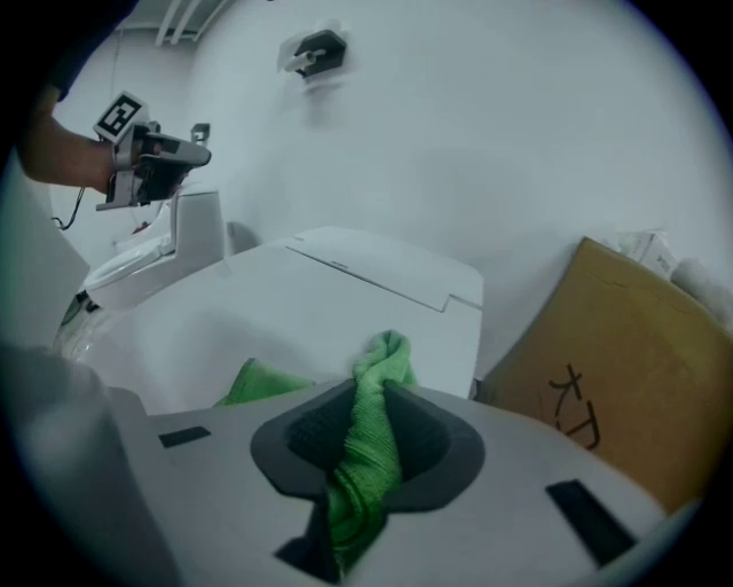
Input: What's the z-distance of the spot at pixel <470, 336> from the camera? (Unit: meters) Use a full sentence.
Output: The estimated depth of the spot at pixel <470, 336> from the camera is 0.174 meters.
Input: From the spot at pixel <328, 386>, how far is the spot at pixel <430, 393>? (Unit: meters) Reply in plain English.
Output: Straight-line distance, the spot at pixel <328, 386> to the spot at pixel <430, 393>: 0.060 meters.
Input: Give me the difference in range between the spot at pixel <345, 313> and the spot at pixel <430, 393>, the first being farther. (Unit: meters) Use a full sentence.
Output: The depth of the spot at pixel <345, 313> minus the depth of the spot at pixel <430, 393> comes out to 0.101 meters.
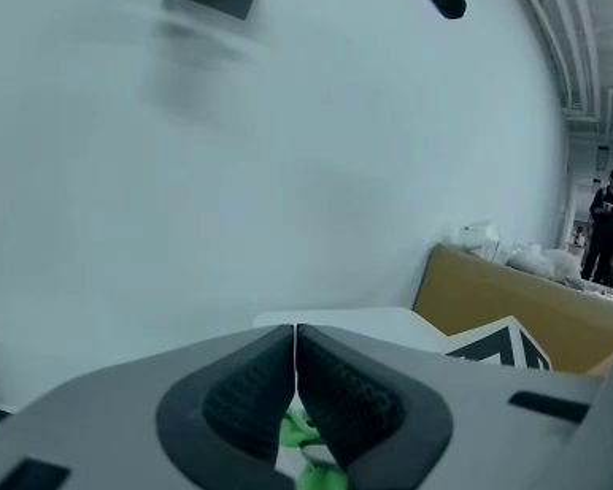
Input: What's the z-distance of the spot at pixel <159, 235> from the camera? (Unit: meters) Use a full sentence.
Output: The estimated depth of the spot at pixel <159, 235> from the camera is 0.393 meters.
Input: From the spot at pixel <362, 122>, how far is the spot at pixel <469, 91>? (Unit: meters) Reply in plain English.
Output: Straight-line distance, the spot at pixel <362, 122> to the spot at pixel <469, 91>: 0.570 meters.
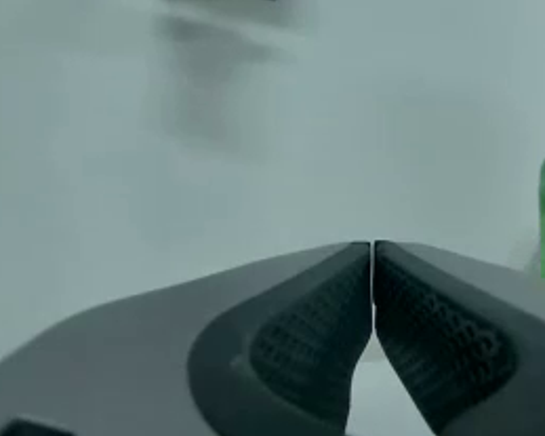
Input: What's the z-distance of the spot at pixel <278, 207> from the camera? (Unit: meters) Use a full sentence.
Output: The estimated depth of the spot at pixel <278, 207> from the camera is 0.511 meters.
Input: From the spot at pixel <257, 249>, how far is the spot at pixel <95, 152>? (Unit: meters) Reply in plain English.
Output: Straight-line distance, the spot at pixel <257, 249> to the spot at pixel <95, 152>: 0.274 meters.
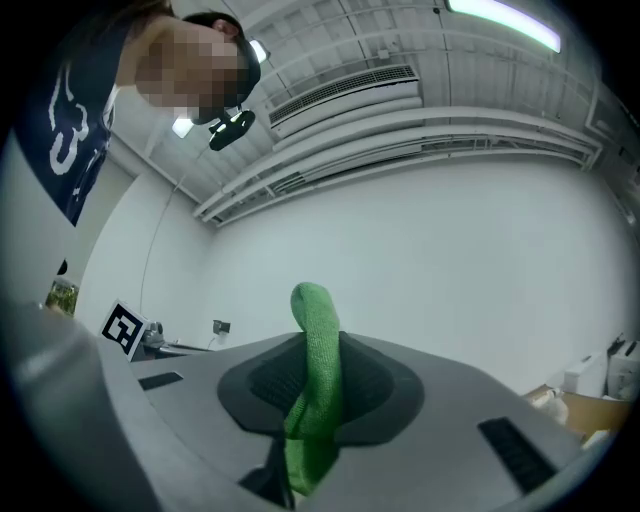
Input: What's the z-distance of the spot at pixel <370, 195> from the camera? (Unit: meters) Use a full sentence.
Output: The estimated depth of the spot at pixel <370, 195> from the camera is 1.402 meters.
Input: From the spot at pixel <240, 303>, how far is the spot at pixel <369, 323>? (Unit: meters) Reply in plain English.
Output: Straight-line distance, the spot at pixel <240, 303> to the spot at pixel <369, 323>: 1.374 meters.
